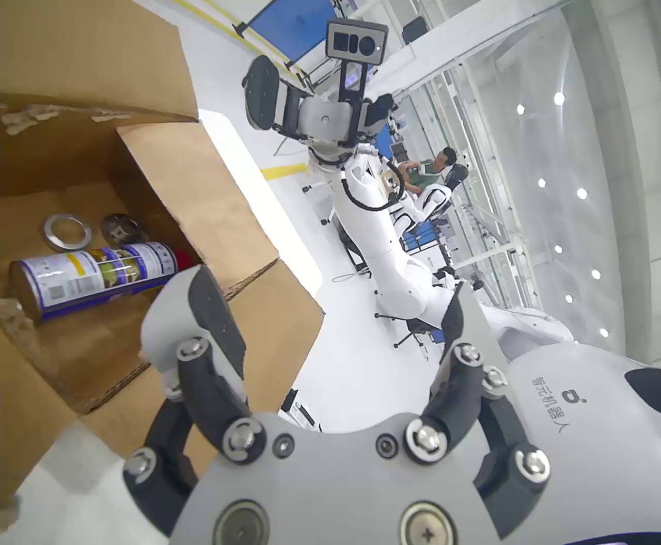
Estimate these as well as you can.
What's nearer the camera in this picture, the can at pixel (93, 281) or the box at pixel (217, 206)? Answer: The can.
From the camera's point of view, is the point at (301, 235) or the point at (378, 326) farther away? Answer: The point at (378, 326).
Camera distance of the point at (414, 114)? A rough figure will do. Answer: 680 cm.
Let me know the depth of the point at (519, 73). A rough figure will do. Answer: 594 cm.
Depth to the point at (81, 170), please. A rough figure will do. Answer: 30 cm.
Camera distance of the point at (406, 3)? A rough figure will do. Answer: 523 cm.
